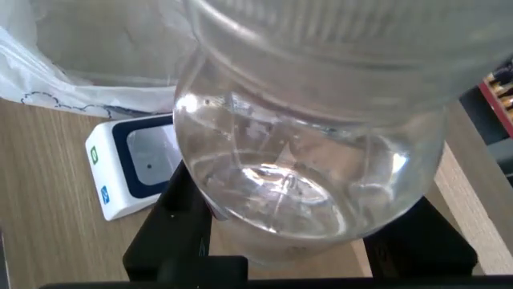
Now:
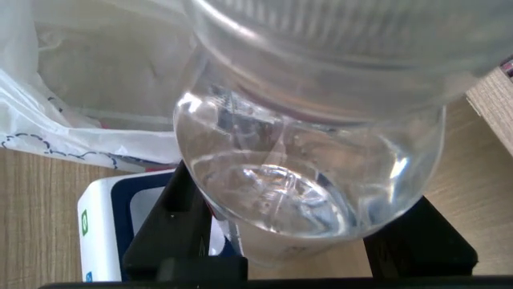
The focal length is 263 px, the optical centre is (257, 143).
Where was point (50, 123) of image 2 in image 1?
[59, 82]
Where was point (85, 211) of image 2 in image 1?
[93, 147]
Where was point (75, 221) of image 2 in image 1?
[86, 157]
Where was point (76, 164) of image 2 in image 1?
[79, 115]
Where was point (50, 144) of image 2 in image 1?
[58, 99]
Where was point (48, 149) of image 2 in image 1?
[57, 104]
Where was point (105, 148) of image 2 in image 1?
[102, 100]
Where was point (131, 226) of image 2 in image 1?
[129, 157]
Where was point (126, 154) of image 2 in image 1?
[118, 105]
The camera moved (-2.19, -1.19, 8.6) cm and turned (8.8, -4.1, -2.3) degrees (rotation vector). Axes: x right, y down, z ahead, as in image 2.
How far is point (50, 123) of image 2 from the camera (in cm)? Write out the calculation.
In image 1: (59, 82)
Lens distortion: small
Corrected for the turn = (59, 82) rotated by (-8.8, 4.1, 2.3) degrees = (93, 118)
Disparity in x = 93 − 50 = 43 px
Pixels from centre = 93 − 257 = -164 px
Depth = (focal length × move right − pixels from centre × move ahead) ÷ disparity = (263 × (-2.19) − (-164) × 8.6) ÷ 43 = (-575.97 − (-1410.4)) ÷ 43 = 834.43 ÷ 43 = 19.4 cm
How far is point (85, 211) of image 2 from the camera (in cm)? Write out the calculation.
In image 1: (93, 147)
Lens distortion: small
Corrected for the turn = (93, 147) rotated by (-8.8, 4.1, 2.3) degrees = (115, 181)
Disparity in x = 115 − 85 = 30 px
Pixels from centre = 115 − 257 = -142 px
Depth = (focal length × move right − pixels from centre × move ahead) ÷ disparity = (263 × (-2.19) − (-142) × 8.6) ÷ 30 = (-575.97 − (-1221.2)) ÷ 30 = 645.23 ÷ 30 = 21.5 cm
